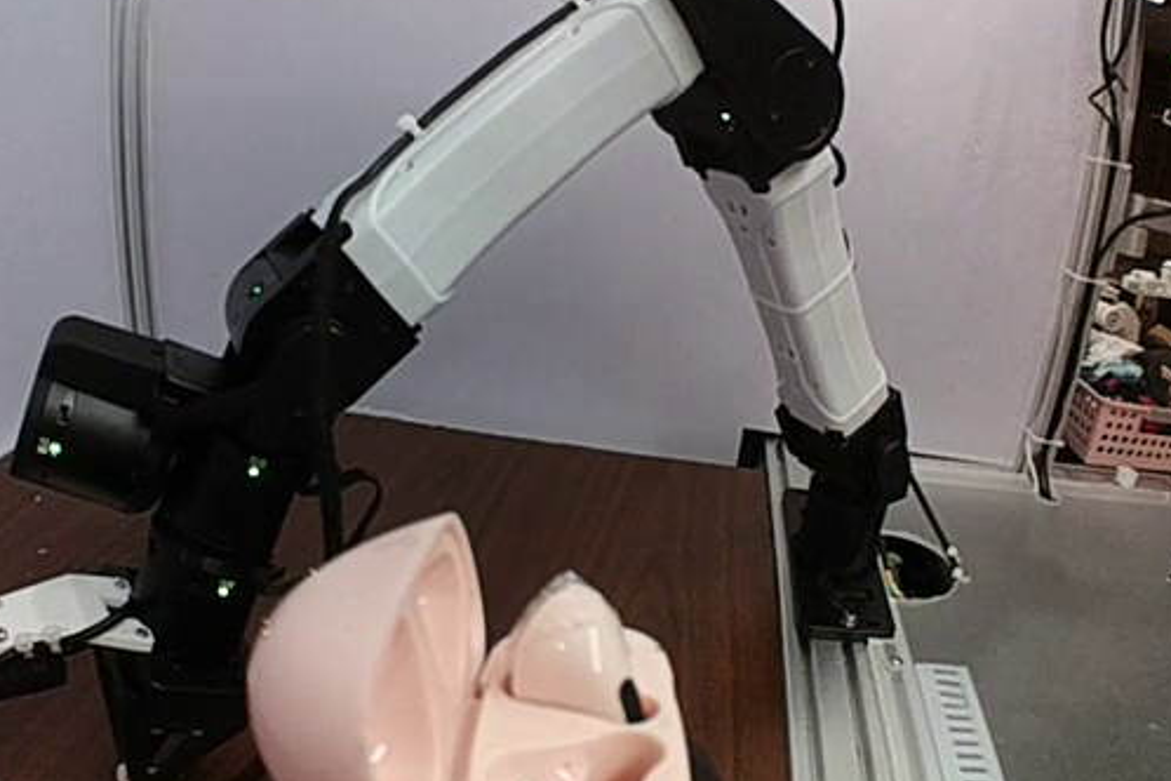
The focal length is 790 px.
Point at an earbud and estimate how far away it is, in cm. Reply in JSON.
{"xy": [570, 657], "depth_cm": 7.3}
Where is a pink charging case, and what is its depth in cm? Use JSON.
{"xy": [400, 746], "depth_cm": 5.8}
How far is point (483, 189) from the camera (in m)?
0.311
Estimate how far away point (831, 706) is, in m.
0.429
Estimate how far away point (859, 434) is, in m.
0.486
